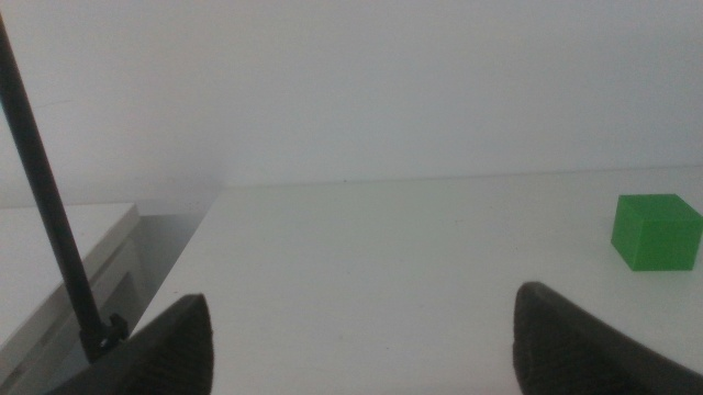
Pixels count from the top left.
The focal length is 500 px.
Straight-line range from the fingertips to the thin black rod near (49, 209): 0.38 m.
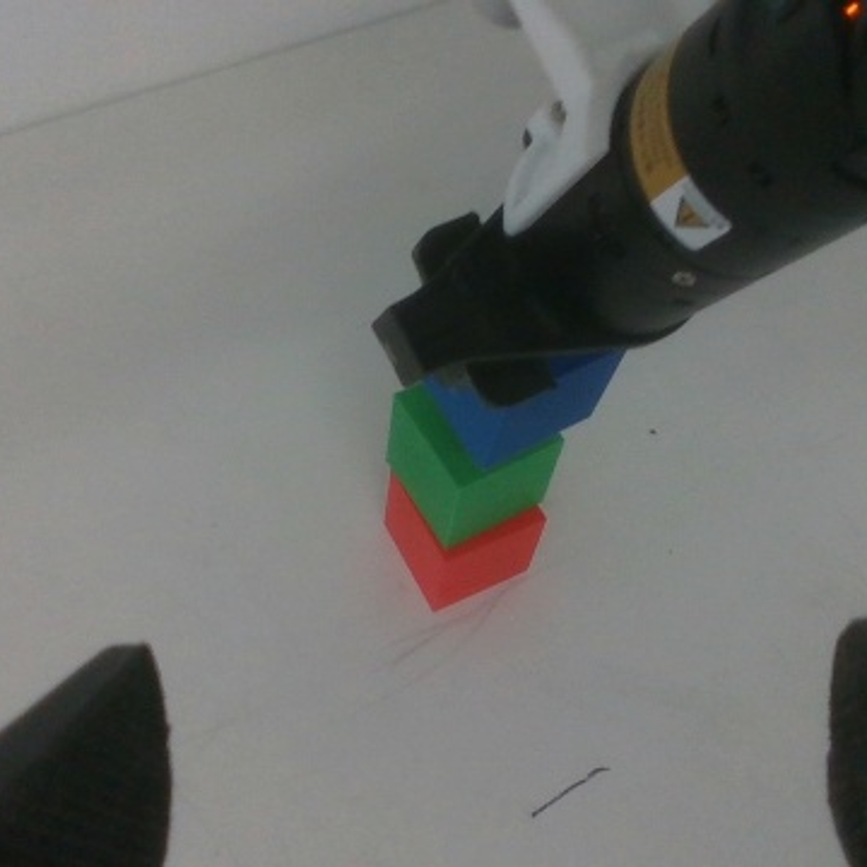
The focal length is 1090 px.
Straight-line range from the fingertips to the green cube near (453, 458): 0.31 m.
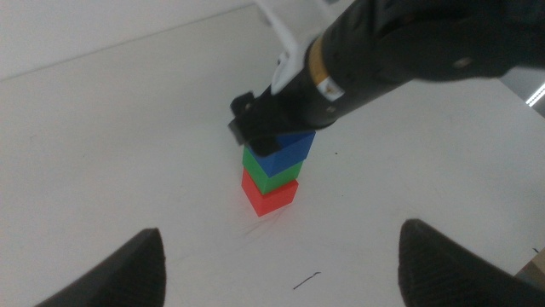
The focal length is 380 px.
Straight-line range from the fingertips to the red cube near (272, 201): 0.36 m.
